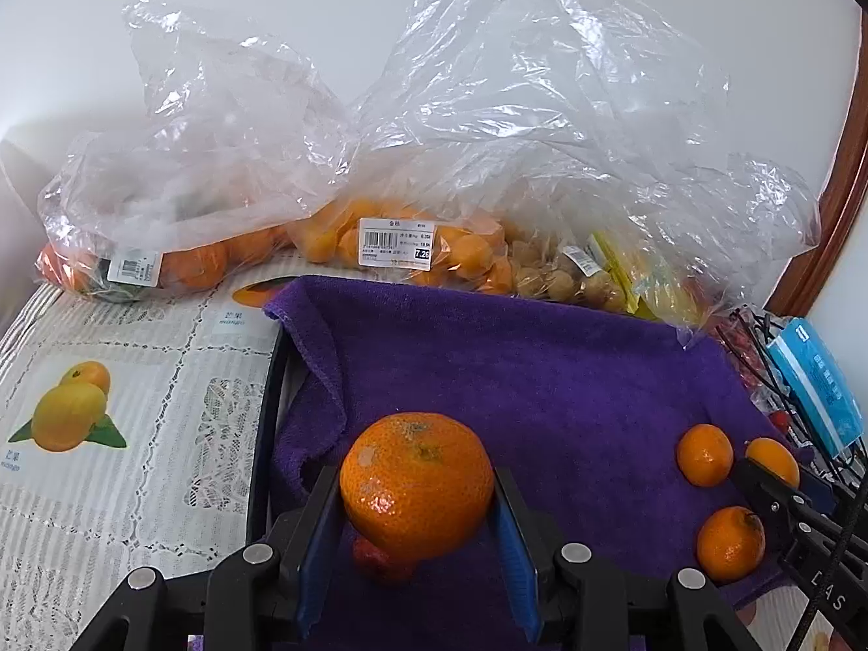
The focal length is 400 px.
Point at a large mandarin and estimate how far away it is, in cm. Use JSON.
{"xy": [416, 487], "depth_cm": 9.5}
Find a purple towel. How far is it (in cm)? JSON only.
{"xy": [553, 379], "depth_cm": 25.1}
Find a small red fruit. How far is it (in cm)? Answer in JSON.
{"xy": [380, 565], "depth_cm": 13.4}
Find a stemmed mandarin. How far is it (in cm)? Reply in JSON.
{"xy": [730, 543], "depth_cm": 14.5}
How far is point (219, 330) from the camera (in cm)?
22.7
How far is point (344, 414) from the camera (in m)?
0.193
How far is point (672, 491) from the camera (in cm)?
20.2
